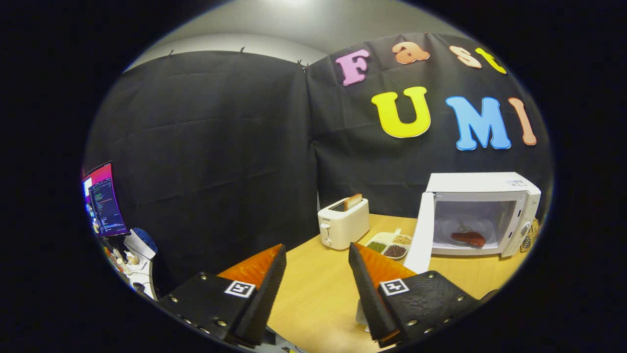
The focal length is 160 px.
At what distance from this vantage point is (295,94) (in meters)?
0.900

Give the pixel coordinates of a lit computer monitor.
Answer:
(104,201)

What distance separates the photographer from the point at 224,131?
2.129 ft

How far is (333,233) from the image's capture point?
50.5 cm

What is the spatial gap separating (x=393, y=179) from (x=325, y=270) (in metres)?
0.584

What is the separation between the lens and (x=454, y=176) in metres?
0.404

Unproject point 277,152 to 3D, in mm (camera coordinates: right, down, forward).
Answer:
(-223, -189, 842)

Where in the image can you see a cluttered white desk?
(139, 267)

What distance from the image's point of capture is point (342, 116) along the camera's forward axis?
34.34 inches

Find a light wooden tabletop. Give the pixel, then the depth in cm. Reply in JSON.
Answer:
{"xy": [318, 284], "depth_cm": 36.3}

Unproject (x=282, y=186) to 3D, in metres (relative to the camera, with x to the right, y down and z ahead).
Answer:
(-0.192, 0.020, 0.867)

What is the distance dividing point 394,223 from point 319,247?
352 millimetres

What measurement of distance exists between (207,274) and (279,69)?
48.76 inches

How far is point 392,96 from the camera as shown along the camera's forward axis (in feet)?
2.182

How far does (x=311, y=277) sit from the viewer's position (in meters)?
0.399

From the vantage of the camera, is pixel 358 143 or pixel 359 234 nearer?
pixel 359 234

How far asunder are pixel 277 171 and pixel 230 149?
0.934 ft

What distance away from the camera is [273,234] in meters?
0.830

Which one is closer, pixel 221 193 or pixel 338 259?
pixel 338 259

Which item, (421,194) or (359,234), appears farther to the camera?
(421,194)
